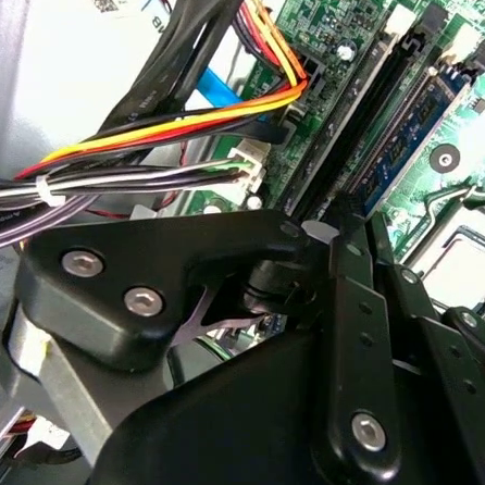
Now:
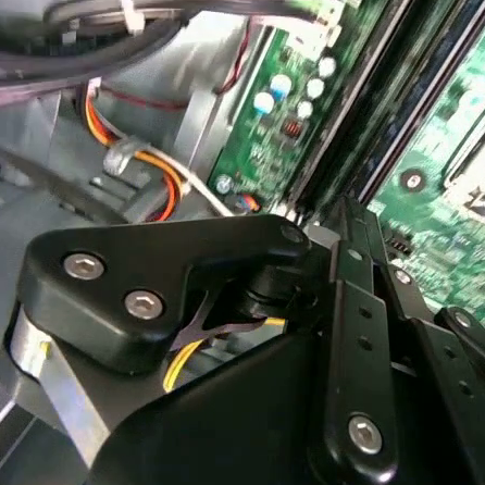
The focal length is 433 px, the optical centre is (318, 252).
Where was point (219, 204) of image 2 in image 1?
hidden
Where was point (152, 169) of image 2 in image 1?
hidden
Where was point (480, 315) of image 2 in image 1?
hidden
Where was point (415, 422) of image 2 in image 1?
on the gripper
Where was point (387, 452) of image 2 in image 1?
on the gripper
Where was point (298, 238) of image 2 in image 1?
on the gripper
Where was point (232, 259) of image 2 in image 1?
on the gripper
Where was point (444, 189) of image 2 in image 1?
hidden
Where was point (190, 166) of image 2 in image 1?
hidden
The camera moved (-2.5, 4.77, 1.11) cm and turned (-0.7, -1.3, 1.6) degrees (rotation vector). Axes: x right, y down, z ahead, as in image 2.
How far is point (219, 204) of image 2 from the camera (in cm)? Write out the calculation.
Match in image 1: hidden, so can't triangulate
Depth by eye ≈ 19.3 cm
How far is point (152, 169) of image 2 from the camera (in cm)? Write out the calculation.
Match in image 1: hidden, so can't triangulate
Depth by eye ≈ 17.7 cm
